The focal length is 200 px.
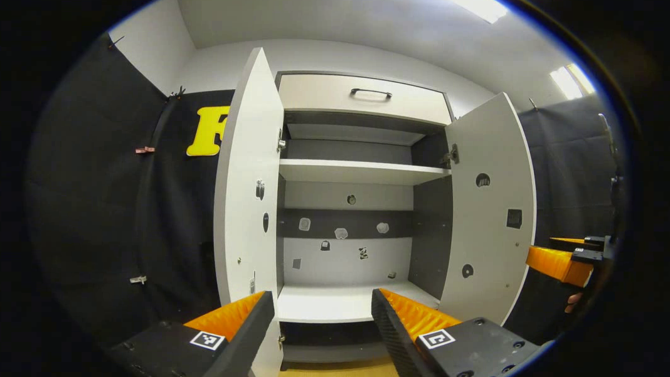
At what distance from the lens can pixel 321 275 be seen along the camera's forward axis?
70.1cm

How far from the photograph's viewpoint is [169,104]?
0.75 meters

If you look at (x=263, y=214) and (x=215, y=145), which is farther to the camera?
(x=215, y=145)

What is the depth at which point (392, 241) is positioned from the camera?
0.75 meters

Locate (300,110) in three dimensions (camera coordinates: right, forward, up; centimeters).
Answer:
(-7.8, 44.4, 21.5)

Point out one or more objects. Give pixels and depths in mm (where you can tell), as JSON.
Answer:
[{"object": "drawer", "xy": [363, 95], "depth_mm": 466}, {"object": "bottom board", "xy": [335, 303], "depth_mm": 517}, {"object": "white shoe cabinet", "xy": [354, 175]}]

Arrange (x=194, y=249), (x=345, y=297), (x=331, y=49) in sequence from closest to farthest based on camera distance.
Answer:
(x=345, y=297) → (x=194, y=249) → (x=331, y=49)

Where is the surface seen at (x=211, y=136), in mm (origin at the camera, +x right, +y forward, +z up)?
(-572, 784, 289)

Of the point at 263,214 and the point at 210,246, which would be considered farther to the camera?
the point at 210,246

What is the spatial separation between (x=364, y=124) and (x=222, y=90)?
0.83m

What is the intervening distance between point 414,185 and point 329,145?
384mm

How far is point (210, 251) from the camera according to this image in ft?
2.31

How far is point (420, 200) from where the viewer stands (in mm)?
720

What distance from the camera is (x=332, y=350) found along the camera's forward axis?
43.5 cm

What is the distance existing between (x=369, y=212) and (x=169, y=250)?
0.93 m

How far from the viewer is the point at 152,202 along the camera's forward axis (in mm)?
653

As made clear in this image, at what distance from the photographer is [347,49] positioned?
3.416ft

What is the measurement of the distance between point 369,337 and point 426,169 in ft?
2.16
